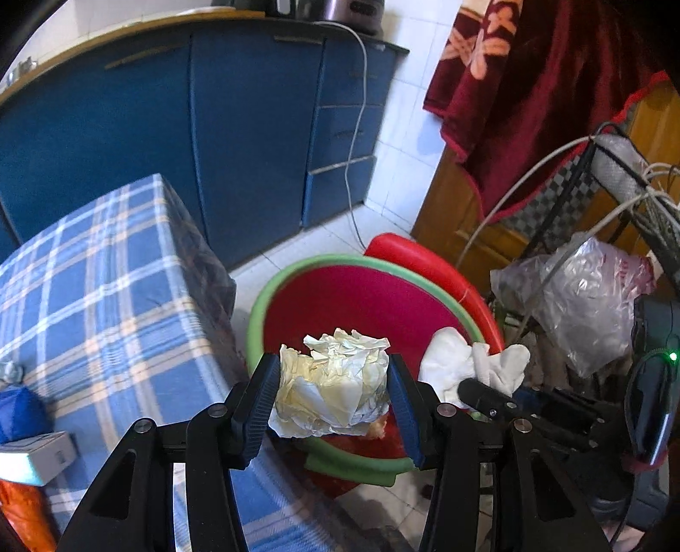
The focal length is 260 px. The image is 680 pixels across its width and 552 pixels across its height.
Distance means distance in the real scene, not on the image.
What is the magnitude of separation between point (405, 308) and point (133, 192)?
1.262ft

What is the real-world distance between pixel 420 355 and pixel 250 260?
2.407 feet

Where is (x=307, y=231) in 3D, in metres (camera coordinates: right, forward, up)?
(-0.134, 1.070, 0.183)

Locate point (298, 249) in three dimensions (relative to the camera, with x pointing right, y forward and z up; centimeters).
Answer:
(-15.9, 99.8, 10.2)

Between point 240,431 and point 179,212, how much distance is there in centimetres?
33.0

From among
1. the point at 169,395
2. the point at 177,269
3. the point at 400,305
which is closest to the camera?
the point at 169,395

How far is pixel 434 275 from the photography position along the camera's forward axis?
33.6 centimetres

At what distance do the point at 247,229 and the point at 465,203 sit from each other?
28.62 inches

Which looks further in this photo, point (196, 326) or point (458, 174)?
point (458, 174)

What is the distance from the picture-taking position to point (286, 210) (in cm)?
89.8

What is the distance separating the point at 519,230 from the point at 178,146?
102.9 cm

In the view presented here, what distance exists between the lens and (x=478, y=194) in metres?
0.732

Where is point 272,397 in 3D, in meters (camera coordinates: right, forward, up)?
(-0.027, 0.096, -0.048)

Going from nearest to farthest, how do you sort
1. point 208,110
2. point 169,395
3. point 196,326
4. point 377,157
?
1. point 169,395
2. point 196,326
3. point 208,110
4. point 377,157

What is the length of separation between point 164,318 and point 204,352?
4.2 centimetres

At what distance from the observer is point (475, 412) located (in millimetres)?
184

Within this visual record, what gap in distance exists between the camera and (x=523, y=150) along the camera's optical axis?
0.542 meters

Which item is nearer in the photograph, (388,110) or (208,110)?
(208,110)

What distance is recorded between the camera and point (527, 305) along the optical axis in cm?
31.1

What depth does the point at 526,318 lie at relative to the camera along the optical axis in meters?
0.287

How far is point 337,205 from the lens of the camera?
1.103 meters

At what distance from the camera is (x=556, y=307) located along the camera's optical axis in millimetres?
235

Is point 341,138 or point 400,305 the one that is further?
point 341,138
